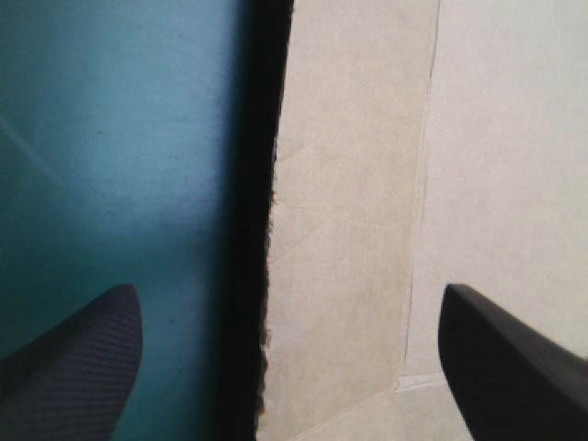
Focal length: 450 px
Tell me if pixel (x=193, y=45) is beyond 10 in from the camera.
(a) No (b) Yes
a
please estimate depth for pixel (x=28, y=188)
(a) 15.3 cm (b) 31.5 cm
a
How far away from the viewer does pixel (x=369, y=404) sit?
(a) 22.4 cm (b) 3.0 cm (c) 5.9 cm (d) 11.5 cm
a
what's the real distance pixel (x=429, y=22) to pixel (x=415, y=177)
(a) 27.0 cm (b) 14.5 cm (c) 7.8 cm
c
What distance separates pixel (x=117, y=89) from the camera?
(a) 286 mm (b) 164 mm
b
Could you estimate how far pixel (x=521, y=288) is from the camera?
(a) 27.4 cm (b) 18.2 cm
a
